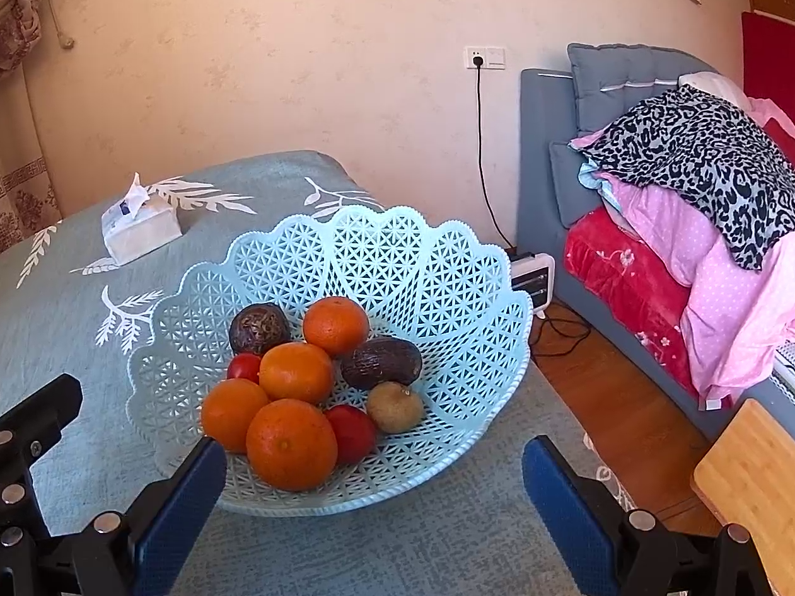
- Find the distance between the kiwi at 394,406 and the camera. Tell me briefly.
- 18.2 cm or so.
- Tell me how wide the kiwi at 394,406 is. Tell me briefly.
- Maybe 2.7 cm.
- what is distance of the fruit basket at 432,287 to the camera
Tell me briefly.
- About 24.6 cm from the camera.
